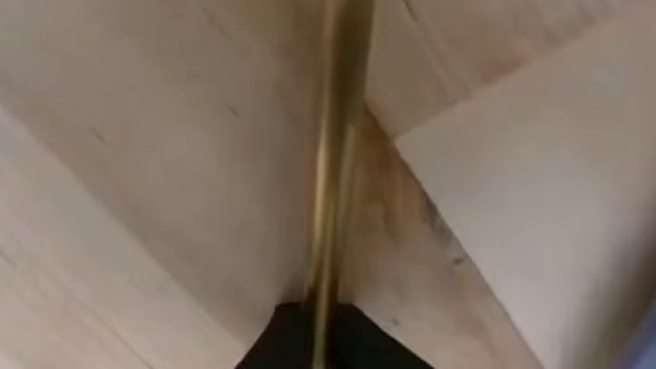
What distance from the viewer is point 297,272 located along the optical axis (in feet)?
0.29

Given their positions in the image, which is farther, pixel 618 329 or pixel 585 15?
pixel 618 329

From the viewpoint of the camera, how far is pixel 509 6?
0.230ft

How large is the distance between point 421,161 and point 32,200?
0.06 m

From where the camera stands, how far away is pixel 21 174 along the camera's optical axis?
3.20 inches

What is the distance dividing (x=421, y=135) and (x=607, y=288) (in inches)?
1.48

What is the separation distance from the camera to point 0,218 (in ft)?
0.28

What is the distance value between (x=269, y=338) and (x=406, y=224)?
2.6 cm

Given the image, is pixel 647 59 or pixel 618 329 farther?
pixel 618 329

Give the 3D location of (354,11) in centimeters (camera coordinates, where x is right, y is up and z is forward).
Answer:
(0.3, 2.0, 7.0)

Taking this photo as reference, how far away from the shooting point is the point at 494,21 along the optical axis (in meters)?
0.07

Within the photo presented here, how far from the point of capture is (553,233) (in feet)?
0.28

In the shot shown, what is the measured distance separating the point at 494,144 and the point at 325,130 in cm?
2.2

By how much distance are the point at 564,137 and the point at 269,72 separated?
3.8 centimetres

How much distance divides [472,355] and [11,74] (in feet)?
0.26

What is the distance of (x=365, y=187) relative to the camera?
3.23 inches

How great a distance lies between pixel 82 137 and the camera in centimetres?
7.8

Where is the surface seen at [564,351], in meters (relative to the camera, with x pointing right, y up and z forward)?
(0.037, -0.026, 0.096)

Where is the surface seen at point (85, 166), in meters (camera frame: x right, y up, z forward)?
(-0.034, 0.002, 0.081)

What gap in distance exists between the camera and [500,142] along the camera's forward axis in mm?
78
